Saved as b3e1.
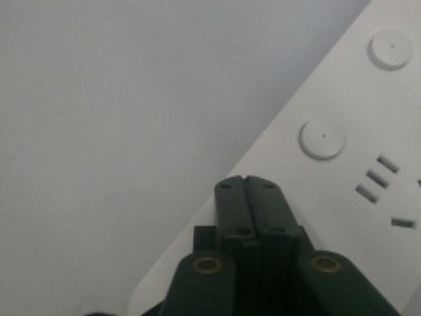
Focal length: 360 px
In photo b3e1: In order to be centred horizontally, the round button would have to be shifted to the left.
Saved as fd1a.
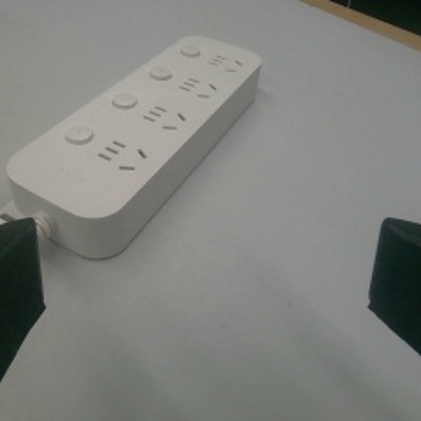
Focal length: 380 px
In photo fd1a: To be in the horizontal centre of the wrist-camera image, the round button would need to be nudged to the right.
